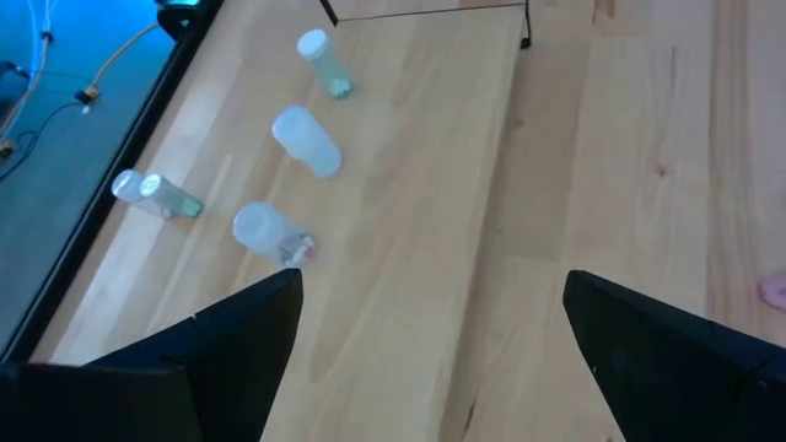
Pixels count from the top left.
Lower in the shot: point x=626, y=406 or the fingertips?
Point x=626, y=406.
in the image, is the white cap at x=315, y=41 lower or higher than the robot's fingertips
Higher.
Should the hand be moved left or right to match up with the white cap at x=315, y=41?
Left.
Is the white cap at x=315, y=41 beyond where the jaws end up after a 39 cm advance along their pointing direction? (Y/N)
N.
